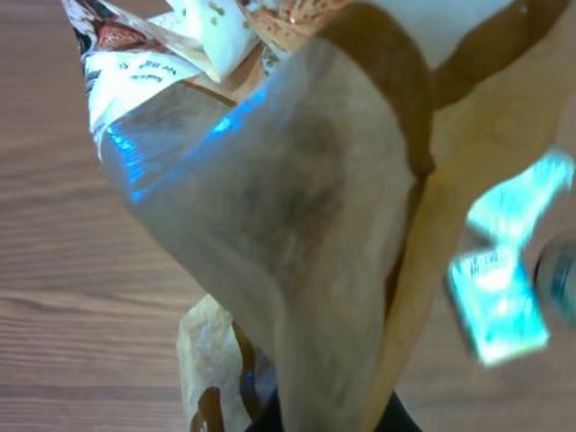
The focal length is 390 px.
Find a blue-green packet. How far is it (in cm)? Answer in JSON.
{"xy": [495, 299], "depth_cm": 27.6}
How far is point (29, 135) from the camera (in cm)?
29.3
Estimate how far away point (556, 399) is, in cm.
30.4
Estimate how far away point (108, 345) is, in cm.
29.6
